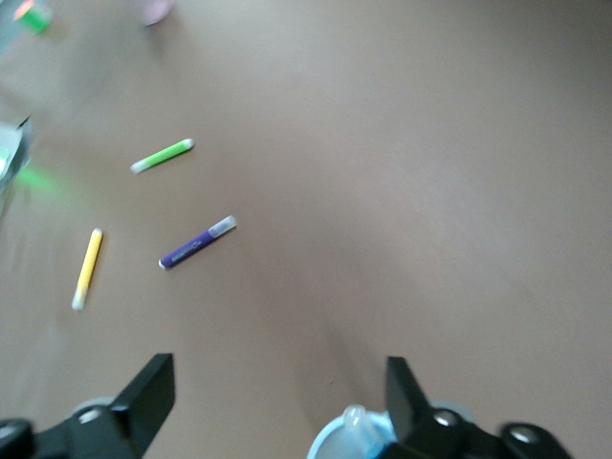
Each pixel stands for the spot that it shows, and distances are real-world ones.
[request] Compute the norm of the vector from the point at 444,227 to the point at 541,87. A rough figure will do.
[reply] The distance separating the point at 444,227 and the point at 541,87 is roughly 16 cm.
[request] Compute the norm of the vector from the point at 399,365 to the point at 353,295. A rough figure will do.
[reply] The distance separating the point at 399,365 and the point at 353,295 is roughly 24 cm.
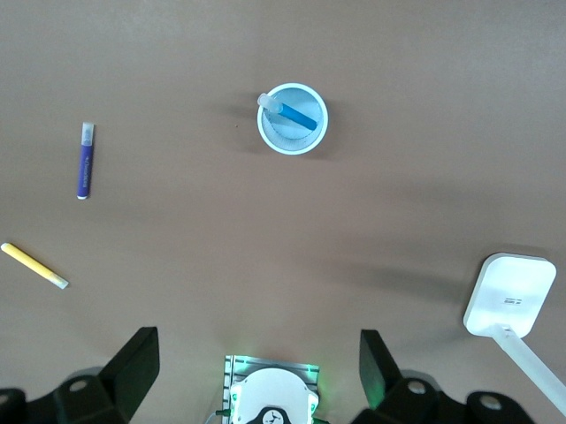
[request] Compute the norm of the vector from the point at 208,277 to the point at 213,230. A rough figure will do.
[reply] The distance separating the point at 208,277 and the point at 213,230 is roughly 10 cm.
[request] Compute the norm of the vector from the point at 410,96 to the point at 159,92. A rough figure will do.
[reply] The distance separating the point at 410,96 and the point at 159,92 is roughly 38 cm.
